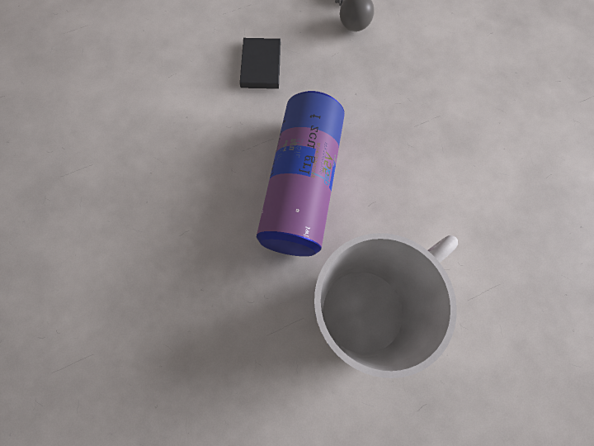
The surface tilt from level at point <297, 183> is 2°.
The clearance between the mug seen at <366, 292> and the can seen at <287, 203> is 1.8 cm.
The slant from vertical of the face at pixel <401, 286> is 7°.
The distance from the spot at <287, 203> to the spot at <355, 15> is 22.2 cm.
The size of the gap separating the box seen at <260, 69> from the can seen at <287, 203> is 4.0 cm.
